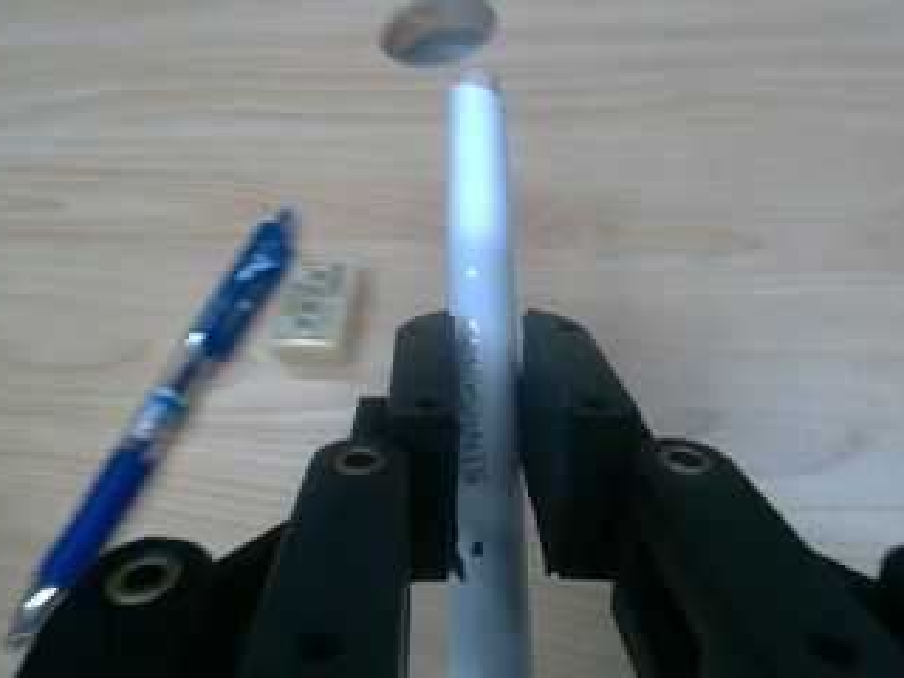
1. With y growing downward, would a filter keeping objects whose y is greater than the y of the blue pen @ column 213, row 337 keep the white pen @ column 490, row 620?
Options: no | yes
yes
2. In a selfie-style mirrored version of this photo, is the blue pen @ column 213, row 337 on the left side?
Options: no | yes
no
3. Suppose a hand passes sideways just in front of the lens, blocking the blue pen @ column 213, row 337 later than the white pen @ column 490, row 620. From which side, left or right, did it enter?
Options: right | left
right
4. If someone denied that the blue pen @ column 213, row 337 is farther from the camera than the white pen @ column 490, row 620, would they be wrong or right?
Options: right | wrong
wrong
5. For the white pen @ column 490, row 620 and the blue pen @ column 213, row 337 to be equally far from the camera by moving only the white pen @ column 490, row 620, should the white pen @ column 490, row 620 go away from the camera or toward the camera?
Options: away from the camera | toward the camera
away from the camera
